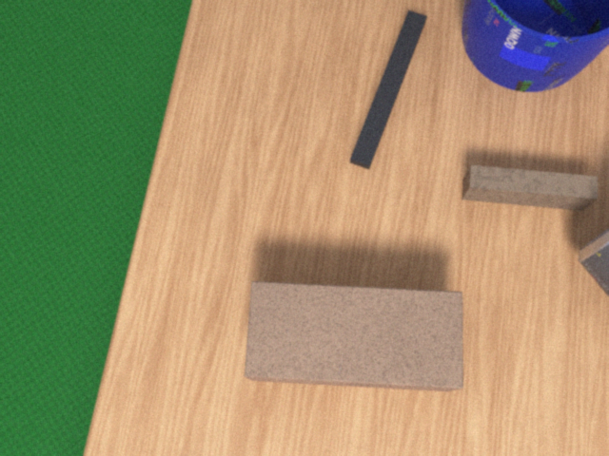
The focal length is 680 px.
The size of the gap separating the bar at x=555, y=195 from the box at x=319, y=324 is 7 cm.
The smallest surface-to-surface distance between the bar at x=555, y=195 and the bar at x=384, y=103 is 6 cm.
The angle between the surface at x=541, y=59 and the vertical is 2 deg.
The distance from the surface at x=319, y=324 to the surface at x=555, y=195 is 16 cm.
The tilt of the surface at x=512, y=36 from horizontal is 89 deg.
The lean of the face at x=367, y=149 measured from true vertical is 90 deg.
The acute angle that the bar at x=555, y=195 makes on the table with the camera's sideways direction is 6 deg.
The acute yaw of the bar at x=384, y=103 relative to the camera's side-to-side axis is 69 deg.
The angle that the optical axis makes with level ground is 74 deg.
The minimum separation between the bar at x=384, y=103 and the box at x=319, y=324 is 8 cm.
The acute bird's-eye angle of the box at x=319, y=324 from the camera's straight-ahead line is 82 deg.
